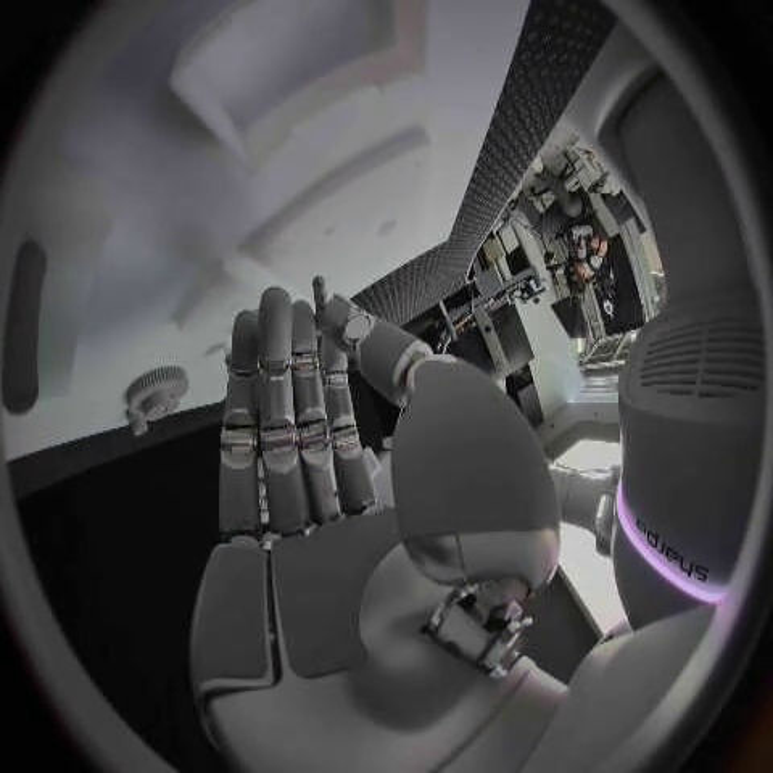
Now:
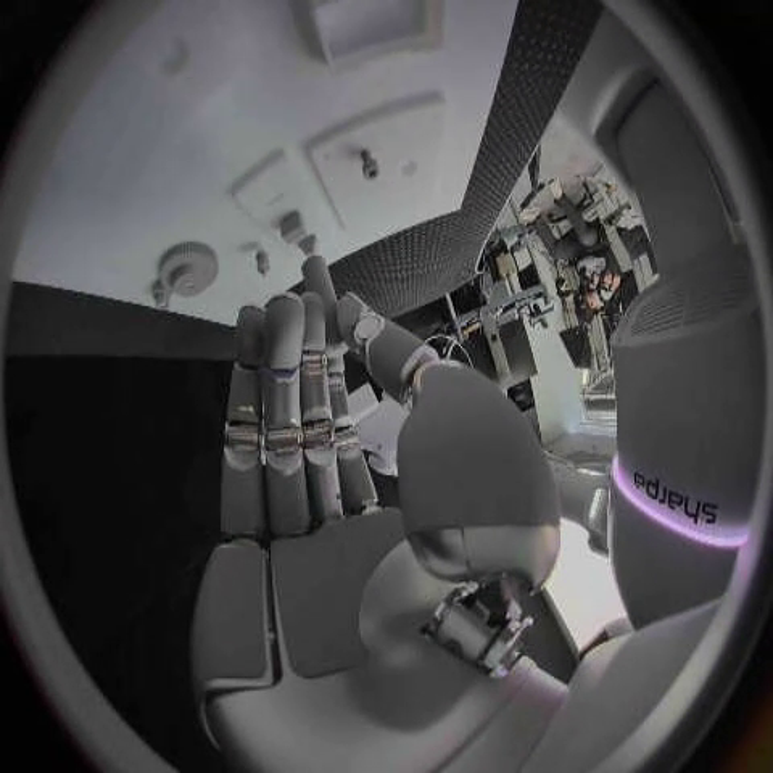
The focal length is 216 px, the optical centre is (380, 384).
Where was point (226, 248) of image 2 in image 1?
[192, 360]
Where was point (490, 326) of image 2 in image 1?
[483, 318]
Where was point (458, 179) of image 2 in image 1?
[445, 215]
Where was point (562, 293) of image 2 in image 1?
[552, 268]
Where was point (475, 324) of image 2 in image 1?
[468, 316]
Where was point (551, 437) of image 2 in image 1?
[552, 410]
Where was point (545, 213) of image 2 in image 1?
[526, 187]
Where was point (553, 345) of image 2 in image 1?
[546, 320]
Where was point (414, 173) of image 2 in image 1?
[394, 227]
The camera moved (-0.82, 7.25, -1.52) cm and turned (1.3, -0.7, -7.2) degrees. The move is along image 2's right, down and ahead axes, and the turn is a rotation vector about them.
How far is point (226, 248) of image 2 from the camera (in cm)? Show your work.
Same point in image 1: (192, 360)
Lens distortion: too large to triangulate
Estimated depth ~ 16.6 cm
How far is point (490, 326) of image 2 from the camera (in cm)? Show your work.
Same point in image 1: (483, 318)
Lens distortion: too large to triangulate
Estimated depth ~ 117.7 cm
